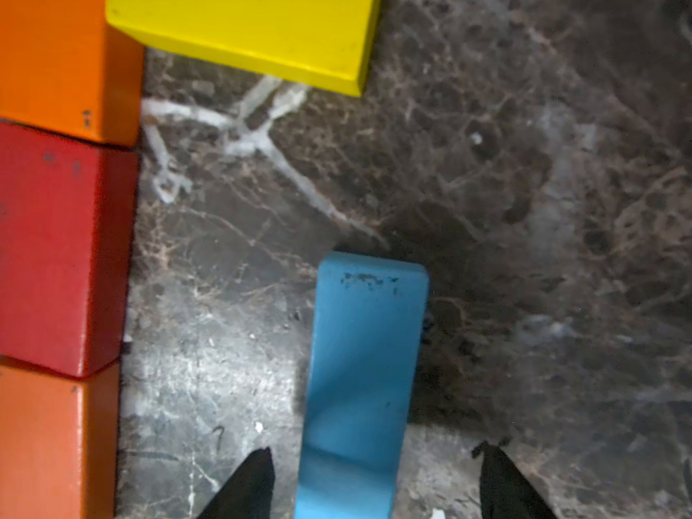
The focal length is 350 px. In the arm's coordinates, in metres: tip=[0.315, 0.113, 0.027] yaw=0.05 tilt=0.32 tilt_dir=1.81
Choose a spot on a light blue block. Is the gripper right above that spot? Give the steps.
Light blue block: at (362, 380)
Spot straight below the gripper: (372, 461)
Gap right in the image ≈ -0.003 m
Gap up in the image ≈ 0.023 m
Image right, in the arm's axes = (cos(yaw), sin(yaw)) = (cos(0.05), sin(0.05)) = (0.999, 0.050)
Image up, in the arm's axes = (-sin(yaw), cos(yaw)) = (-0.050, 0.999)
Move = gap right × image right + gap up × image up = -0.003 × (0.999, 0.050) + 0.023 × (-0.050, 0.999) = (-0.004, 0.023) m
Goal = tip + move = (0.315, 0.113) + (-0.004, 0.023) = (0.311, 0.136) m
Distance to move = √((-0.004)² + 0.023²) = 0.023 m
Lined up (within 0.02 m)? 0.023 ≥ 0.02, so no
